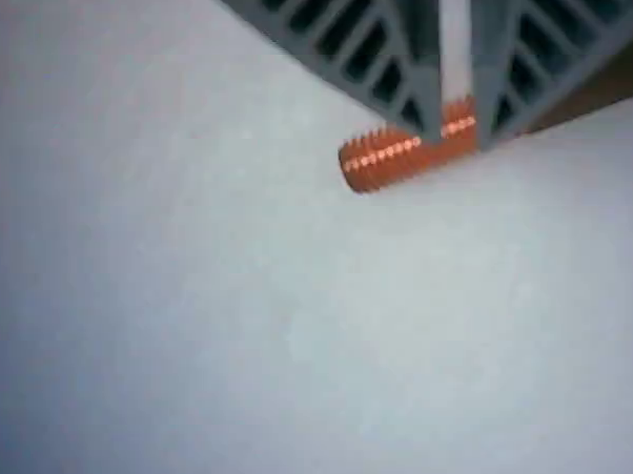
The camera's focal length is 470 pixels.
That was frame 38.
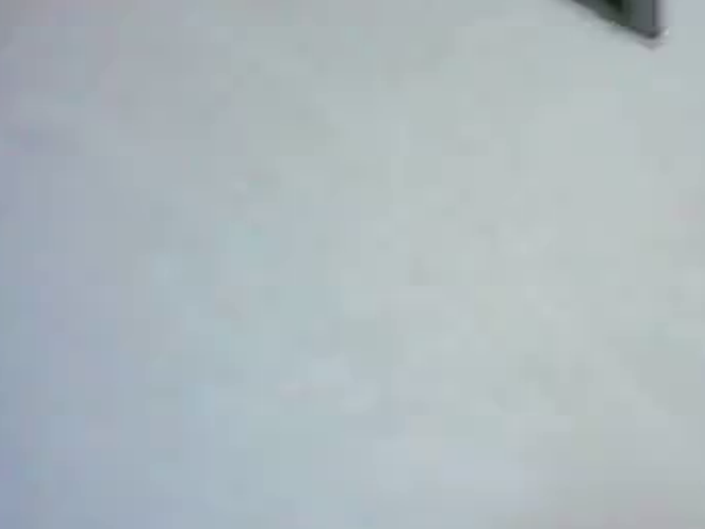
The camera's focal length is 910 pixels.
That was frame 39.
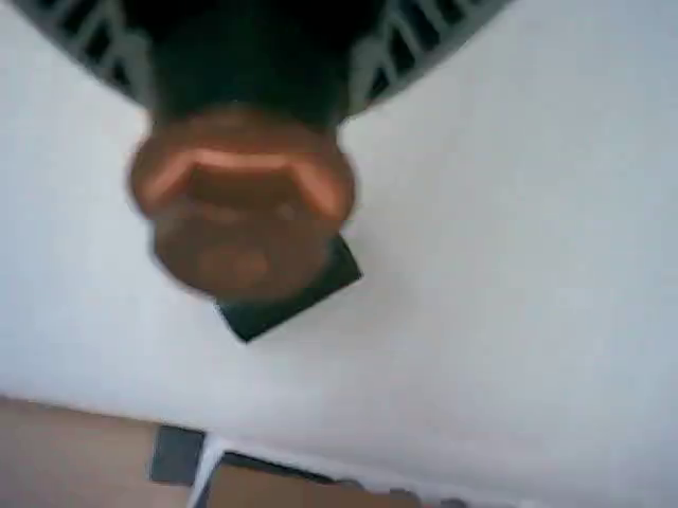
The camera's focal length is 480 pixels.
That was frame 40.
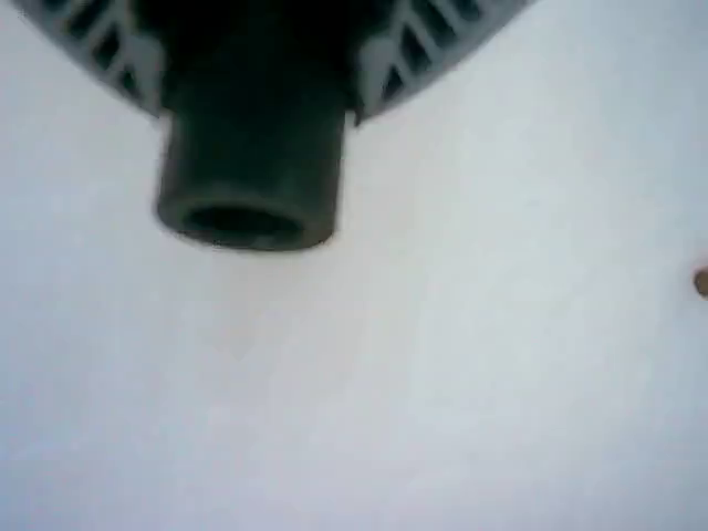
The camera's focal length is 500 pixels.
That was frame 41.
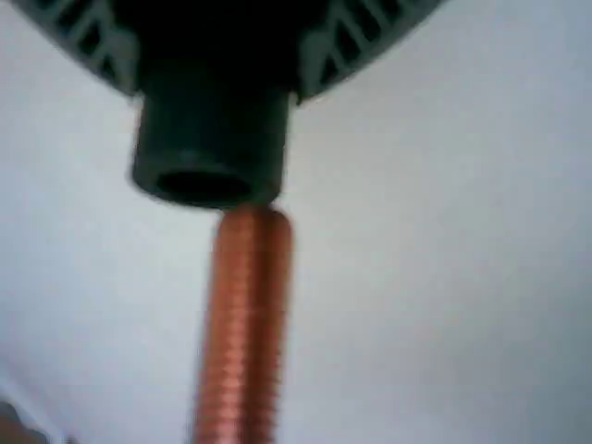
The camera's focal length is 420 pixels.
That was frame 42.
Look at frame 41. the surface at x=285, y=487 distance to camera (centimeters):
25.2
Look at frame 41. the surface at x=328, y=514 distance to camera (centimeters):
24.2
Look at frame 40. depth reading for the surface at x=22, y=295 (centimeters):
27.8
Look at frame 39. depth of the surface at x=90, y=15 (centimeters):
19.6
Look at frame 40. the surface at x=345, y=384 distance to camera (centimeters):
25.9
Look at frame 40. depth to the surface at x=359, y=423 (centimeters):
25.4
